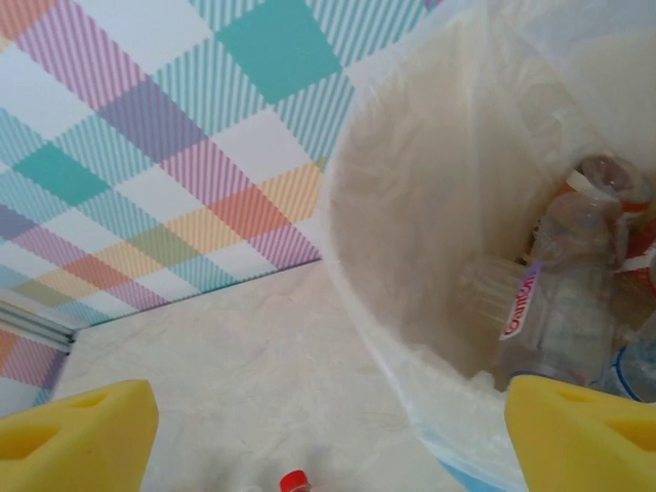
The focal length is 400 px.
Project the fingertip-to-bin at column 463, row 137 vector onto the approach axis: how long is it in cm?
24.3 cm
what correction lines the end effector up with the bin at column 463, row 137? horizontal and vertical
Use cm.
10.4 cm to the right and 1.3 cm up
